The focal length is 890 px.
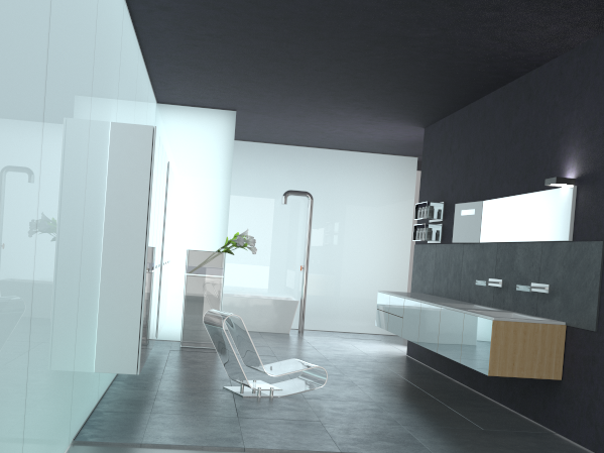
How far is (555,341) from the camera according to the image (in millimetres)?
8434

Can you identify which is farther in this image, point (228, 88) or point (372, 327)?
point (372, 327)

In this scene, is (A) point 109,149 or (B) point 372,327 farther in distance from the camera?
(B) point 372,327

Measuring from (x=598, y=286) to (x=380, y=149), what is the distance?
10.6 m

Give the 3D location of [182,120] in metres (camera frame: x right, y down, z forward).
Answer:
(-1.91, -1.68, 14.51)

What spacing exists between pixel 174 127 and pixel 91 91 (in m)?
7.91

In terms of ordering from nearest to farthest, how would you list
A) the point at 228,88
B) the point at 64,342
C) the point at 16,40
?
the point at 16,40
the point at 64,342
the point at 228,88

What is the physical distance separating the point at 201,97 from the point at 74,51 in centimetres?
801

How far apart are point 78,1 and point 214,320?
14.6ft

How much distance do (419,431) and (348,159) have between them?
1107 centimetres

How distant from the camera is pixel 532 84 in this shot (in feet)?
32.9

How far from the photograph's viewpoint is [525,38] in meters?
8.75

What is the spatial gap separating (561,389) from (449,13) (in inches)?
145

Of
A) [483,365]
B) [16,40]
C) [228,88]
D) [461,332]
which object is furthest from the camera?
[228,88]

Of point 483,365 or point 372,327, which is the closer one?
point 483,365

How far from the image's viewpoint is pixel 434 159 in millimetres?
14122

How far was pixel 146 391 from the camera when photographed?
30.3ft

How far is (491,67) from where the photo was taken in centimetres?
1007

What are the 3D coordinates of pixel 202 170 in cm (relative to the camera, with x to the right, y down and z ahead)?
(-160, -90, 1452)

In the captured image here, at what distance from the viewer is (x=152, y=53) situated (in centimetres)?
1088

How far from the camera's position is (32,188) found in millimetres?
4610

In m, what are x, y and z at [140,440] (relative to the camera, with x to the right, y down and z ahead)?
(-1.26, 1.67, 6.91)

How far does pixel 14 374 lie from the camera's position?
14.5ft
